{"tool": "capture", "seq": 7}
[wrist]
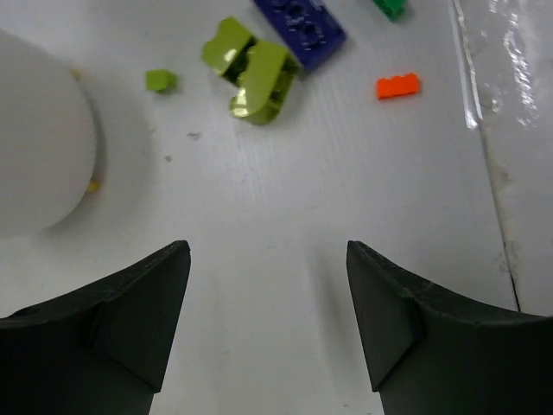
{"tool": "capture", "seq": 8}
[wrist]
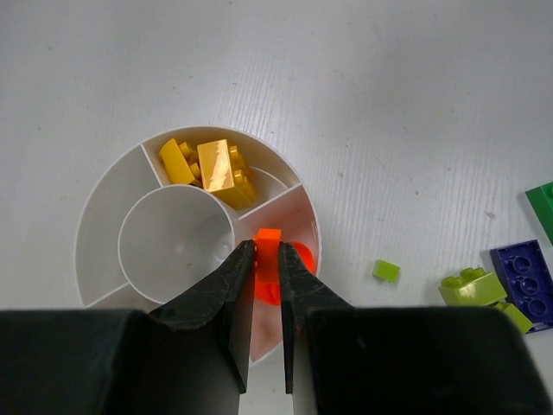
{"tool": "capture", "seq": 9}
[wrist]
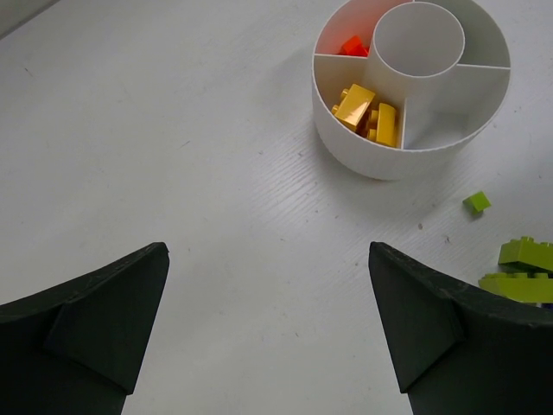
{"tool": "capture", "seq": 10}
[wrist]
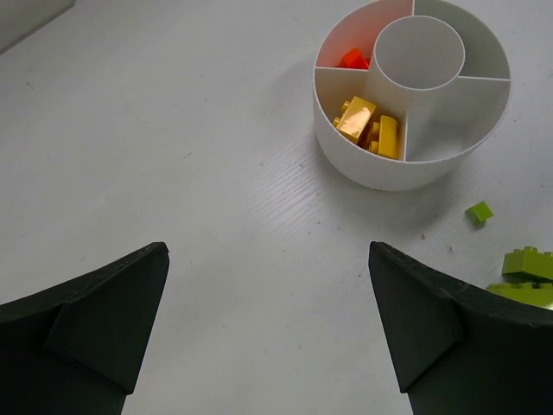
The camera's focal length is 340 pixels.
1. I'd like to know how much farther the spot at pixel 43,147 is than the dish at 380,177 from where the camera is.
0.106 metres
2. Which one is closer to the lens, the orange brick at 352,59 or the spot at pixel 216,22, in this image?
The orange brick at 352,59
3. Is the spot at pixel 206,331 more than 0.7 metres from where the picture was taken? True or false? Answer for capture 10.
False
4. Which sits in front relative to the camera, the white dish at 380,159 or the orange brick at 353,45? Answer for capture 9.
The white dish
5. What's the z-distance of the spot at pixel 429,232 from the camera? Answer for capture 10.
0.318 metres
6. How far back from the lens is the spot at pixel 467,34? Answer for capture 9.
0.279 metres
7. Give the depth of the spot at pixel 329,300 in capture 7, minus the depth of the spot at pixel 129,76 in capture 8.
-0.088 metres
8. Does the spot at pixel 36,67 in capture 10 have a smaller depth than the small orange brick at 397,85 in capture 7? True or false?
False
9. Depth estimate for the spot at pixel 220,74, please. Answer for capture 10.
0.383 metres
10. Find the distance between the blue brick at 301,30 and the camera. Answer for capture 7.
0.207 metres
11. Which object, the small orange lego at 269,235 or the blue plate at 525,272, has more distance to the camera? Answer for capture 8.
The blue plate
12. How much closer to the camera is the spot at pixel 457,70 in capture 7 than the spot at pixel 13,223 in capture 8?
0.109 metres
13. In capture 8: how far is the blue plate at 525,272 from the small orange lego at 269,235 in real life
0.215 metres
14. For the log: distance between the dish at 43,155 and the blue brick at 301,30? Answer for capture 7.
0.174 metres
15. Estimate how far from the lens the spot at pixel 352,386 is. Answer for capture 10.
0.292 metres
